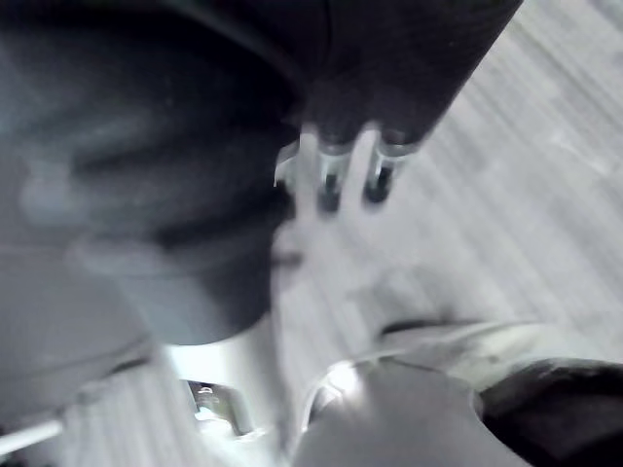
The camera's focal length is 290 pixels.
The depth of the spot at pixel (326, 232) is 67 centimeters.
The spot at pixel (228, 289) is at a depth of 8 centimeters.
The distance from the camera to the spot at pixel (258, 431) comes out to 18 centimeters.
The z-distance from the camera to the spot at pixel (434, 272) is 54 centimeters.
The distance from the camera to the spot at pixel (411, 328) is 55 centimeters.
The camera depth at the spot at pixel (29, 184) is 6 centimeters.
